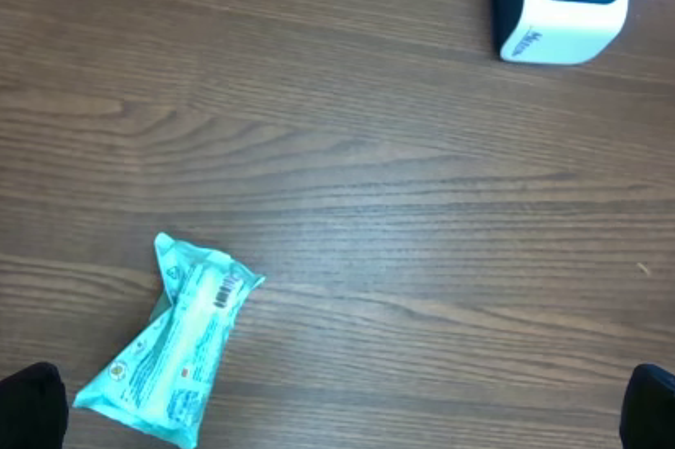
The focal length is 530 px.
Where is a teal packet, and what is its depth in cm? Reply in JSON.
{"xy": [149, 391], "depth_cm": 33.5}
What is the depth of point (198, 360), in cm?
34.5
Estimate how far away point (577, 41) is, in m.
0.427
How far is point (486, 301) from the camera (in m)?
0.419
